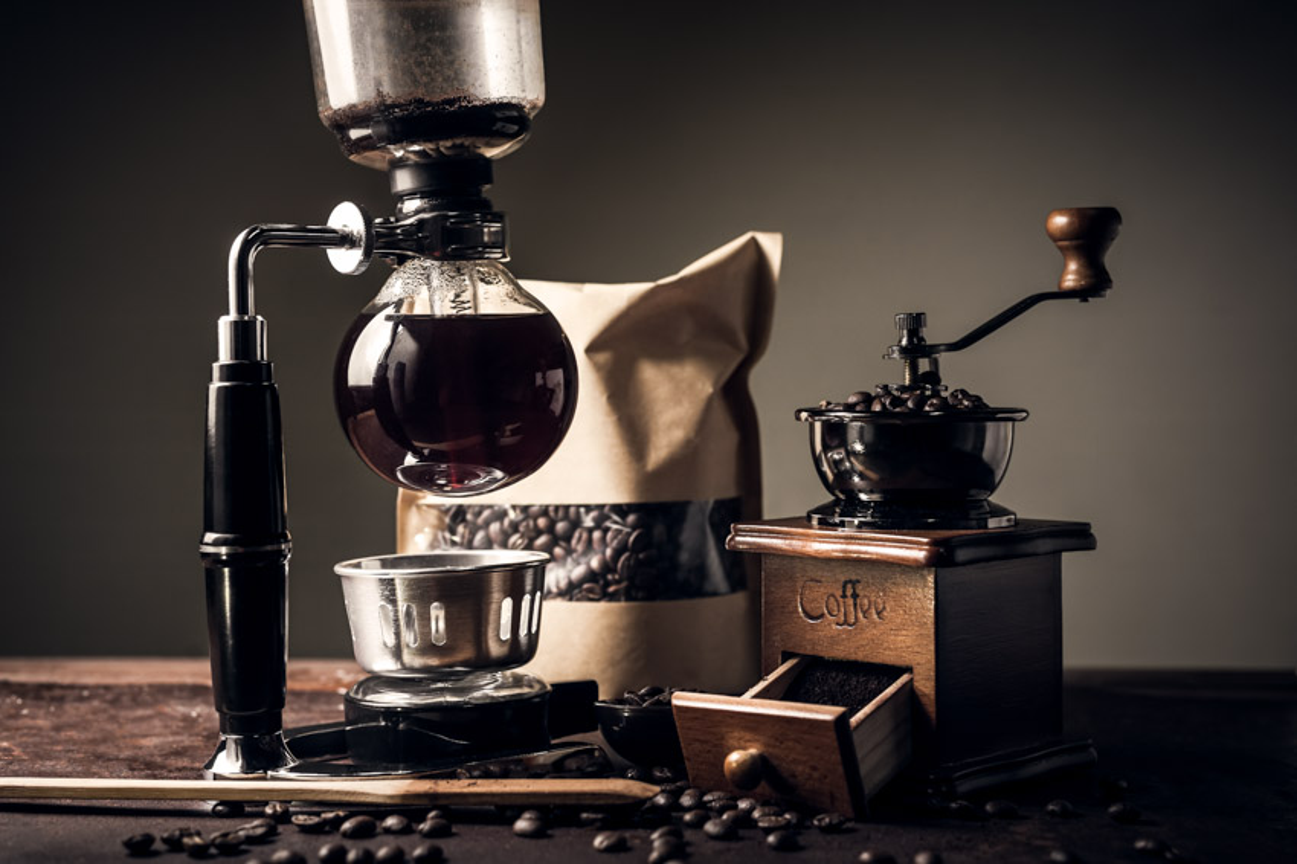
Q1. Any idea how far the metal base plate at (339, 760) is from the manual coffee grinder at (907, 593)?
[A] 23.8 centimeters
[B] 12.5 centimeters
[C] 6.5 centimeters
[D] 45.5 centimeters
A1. A

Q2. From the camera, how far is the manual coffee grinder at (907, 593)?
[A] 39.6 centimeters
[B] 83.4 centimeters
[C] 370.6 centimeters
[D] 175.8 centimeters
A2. B

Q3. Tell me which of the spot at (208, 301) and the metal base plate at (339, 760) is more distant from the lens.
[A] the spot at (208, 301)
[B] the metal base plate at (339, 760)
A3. A

